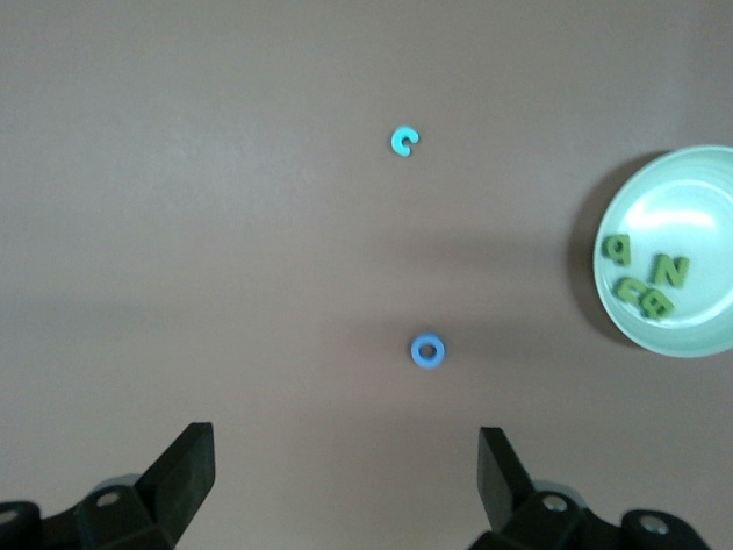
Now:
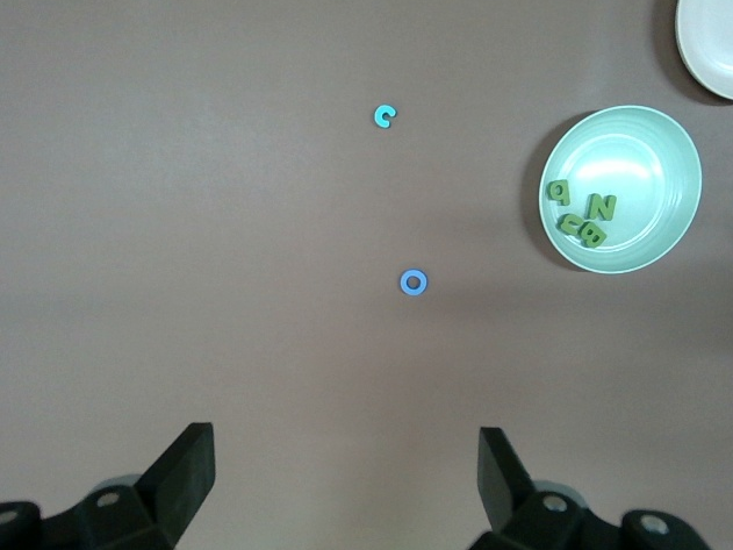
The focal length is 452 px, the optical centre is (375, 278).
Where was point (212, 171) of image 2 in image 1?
[181, 196]
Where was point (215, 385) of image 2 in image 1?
hidden
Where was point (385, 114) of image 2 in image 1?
[405, 139]
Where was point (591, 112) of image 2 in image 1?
[665, 152]
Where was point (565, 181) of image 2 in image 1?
[625, 236]
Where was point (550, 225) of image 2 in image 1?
[604, 289]
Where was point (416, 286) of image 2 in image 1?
[431, 357]
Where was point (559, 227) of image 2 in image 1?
[615, 292]
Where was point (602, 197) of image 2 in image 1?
[671, 258]
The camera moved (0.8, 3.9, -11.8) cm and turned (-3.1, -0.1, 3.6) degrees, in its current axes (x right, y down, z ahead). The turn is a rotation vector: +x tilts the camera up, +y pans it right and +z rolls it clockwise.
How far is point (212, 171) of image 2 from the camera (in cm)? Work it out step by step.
In image 1: (181, 196)
Lens distortion: small
Corrected for the turn = (181, 196) rotated by (3.1, 0.1, -3.6) degrees = (174, 183)
Shift in x = 174 - 212 = -38 px
Pixels from centre = 174 - 375 = -201 px
Depth = (focal length × move right - pixels from centre × move ahead) / shift = (452 × 0.8 - (-201) × (-11.8)) / (-38) = (361.6 - 2371.8) / (-38) = -2010.2 / (-38) = 52.9 cm
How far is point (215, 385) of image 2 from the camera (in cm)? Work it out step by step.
In image 1: hidden, so can't triangulate
Depth by eye ≈ 59.5 cm
